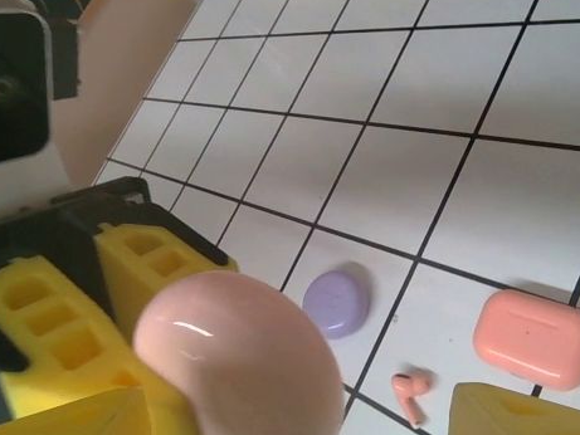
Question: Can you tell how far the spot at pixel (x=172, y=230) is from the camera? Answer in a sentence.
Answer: The distance from the camera to the spot at pixel (x=172, y=230) is 152 mm.

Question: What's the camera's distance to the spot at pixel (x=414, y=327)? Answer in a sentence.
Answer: The z-distance from the camera to the spot at pixel (x=414, y=327) is 323 mm.

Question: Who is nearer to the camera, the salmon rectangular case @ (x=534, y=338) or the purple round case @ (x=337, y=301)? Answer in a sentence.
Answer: Comparing how far the salmon rectangular case @ (x=534, y=338) and the purple round case @ (x=337, y=301) are from the camera, the nearer is the salmon rectangular case.

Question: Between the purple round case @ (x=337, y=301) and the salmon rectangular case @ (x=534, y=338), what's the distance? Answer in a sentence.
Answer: The distance separating the purple round case @ (x=337, y=301) and the salmon rectangular case @ (x=534, y=338) is roughly 127 mm.

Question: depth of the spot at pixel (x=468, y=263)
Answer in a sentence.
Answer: The spot at pixel (x=468, y=263) is at a depth of 321 mm.

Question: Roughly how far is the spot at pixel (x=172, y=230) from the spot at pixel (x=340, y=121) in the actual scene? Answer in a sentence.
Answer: The distance of the spot at pixel (x=172, y=230) from the spot at pixel (x=340, y=121) is about 322 mm.

